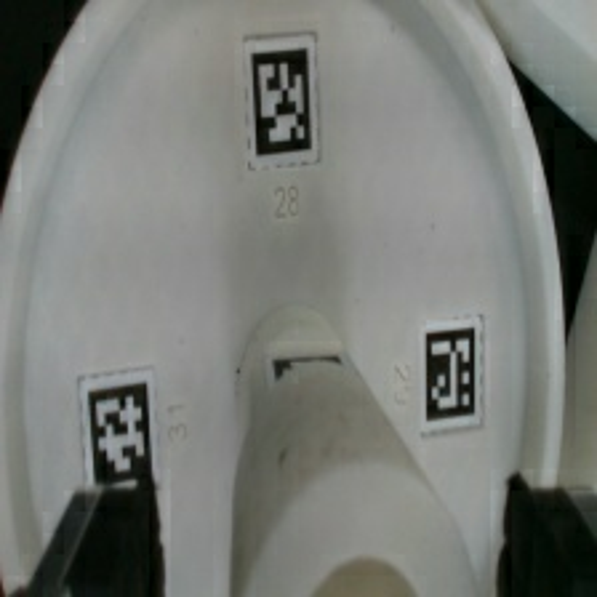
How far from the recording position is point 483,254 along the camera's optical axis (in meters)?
0.166

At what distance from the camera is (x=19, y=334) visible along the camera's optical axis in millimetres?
142

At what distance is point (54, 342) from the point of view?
148mm

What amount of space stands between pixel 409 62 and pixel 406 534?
0.376 ft

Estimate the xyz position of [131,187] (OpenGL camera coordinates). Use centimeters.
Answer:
(-5.9, 2.1, -14.7)

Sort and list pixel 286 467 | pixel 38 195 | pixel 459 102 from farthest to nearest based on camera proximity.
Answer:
1. pixel 459 102
2. pixel 38 195
3. pixel 286 467

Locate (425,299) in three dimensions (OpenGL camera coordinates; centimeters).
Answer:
(4.8, -0.1, -16.5)

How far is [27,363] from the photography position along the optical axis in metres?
0.146

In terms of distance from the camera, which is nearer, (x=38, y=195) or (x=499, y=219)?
(x=38, y=195)

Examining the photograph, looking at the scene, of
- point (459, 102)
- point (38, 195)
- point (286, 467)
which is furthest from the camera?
point (459, 102)

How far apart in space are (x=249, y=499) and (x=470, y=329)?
117 millimetres

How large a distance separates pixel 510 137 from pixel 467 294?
0.036 meters

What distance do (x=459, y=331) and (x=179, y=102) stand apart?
0.383ft

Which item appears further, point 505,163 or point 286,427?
point 505,163

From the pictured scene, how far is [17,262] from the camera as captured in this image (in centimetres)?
13.6

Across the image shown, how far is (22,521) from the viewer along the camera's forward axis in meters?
0.143

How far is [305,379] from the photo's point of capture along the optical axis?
9.7 cm

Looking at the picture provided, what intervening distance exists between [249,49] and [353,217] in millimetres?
51

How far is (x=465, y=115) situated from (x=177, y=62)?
106 millimetres

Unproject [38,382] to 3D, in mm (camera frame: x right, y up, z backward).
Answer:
(-92, -17, -148)

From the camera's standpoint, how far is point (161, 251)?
150mm

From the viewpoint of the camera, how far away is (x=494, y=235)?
165 millimetres
